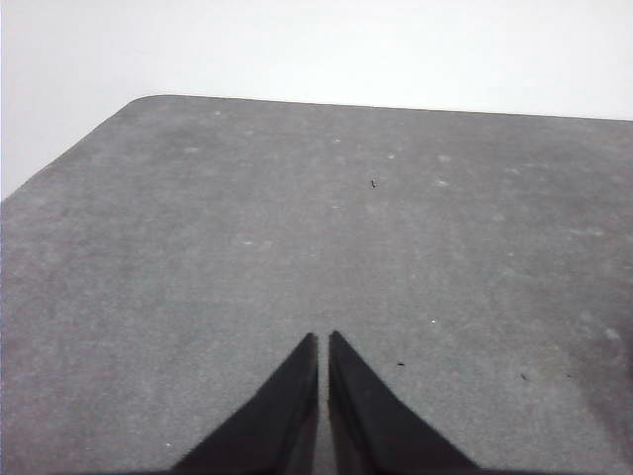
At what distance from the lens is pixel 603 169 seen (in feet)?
1.79

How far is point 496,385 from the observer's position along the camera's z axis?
0.26m

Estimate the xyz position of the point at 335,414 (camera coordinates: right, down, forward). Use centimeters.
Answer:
(0.3, 4.2, 10.7)

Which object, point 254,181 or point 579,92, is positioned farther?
point 579,92

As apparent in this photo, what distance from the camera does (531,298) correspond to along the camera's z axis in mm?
331

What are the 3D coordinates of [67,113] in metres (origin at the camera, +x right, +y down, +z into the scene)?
(-0.404, -0.197, 0.713)

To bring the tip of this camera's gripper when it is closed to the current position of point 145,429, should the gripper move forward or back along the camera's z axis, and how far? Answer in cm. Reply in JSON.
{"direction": "forward", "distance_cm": 10.5}

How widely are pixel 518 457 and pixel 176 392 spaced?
0.18 meters

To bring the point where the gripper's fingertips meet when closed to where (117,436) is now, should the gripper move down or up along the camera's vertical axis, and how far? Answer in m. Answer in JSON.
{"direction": "down", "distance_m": 0.069}

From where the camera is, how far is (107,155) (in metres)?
0.51

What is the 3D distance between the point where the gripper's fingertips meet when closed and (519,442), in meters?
0.17

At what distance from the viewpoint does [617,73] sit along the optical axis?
69.0 centimetres

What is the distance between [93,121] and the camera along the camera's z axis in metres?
0.72

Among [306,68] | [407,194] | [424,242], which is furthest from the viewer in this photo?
[306,68]

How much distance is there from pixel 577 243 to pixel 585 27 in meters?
0.43

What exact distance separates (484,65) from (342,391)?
2.294 feet

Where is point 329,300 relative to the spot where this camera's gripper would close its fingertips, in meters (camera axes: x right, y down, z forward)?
(0.003, 0.014, 0.194)

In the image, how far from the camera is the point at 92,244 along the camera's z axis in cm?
36.1

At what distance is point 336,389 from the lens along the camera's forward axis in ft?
0.32

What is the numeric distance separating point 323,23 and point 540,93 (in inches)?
13.87

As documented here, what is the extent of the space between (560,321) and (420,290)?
0.10 metres

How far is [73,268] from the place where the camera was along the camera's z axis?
0.33 metres

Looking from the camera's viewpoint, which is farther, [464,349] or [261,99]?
[261,99]

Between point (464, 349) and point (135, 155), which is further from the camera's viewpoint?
point (135, 155)

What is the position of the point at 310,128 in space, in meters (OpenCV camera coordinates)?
(-0.019, -0.151, 0.616)

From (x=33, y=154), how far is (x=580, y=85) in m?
0.88

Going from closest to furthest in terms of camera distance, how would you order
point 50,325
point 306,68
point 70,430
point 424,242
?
point 70,430 < point 50,325 < point 424,242 < point 306,68
